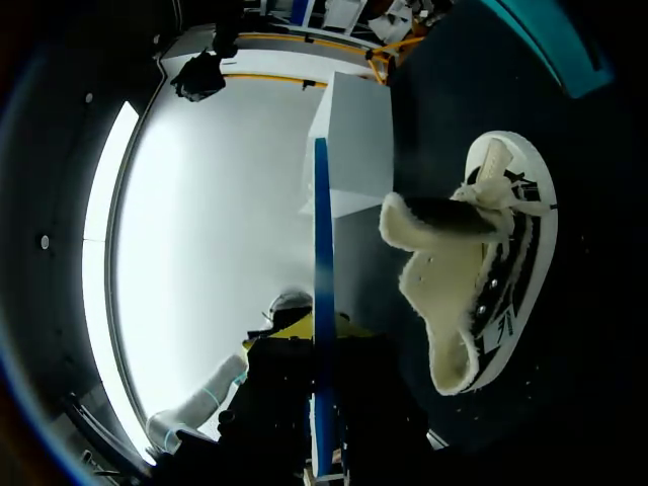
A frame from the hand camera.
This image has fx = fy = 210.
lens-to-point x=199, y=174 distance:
4.7 ft
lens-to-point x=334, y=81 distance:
1.2 ft
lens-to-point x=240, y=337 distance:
4.7 ft
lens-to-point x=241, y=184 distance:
4.9 ft
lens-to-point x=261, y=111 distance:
5.1 ft
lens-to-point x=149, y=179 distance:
4.3 ft
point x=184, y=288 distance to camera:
4.5 ft
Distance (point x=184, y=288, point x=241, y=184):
3.0 ft
